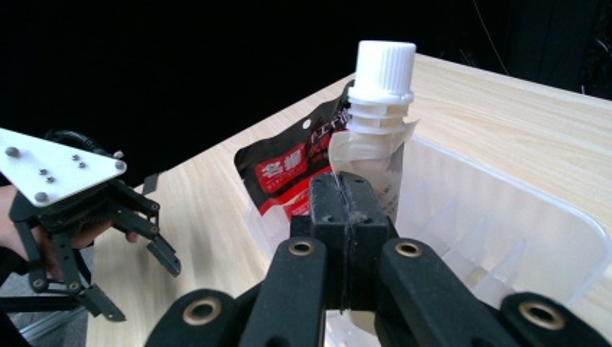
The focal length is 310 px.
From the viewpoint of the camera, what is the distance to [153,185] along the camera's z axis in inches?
19.09

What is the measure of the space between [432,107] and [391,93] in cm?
37.5

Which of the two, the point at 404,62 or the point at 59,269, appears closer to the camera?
the point at 404,62

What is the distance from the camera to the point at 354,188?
0.097 metres

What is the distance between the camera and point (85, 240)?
305mm

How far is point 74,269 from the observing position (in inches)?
9.71

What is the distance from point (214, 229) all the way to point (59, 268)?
0.152 metres

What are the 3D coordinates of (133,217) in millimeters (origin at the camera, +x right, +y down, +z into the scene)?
(-159, 41, 289)

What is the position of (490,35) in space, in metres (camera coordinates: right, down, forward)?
(0.710, -0.530, 1.199)

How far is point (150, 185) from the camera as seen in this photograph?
19.20 inches

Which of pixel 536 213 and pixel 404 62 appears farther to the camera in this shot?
pixel 536 213

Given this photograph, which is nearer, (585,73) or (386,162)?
(386,162)

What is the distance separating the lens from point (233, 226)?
367mm

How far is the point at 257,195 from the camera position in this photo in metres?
0.237

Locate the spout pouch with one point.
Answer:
[374, 140]

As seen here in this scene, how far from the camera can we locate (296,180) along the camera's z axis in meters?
0.253

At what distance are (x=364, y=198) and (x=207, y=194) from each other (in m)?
0.372

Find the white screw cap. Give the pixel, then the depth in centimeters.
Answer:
(387,67), 9.3 centimeters

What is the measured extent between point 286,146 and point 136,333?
0.771 ft

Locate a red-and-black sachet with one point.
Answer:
(289, 168)
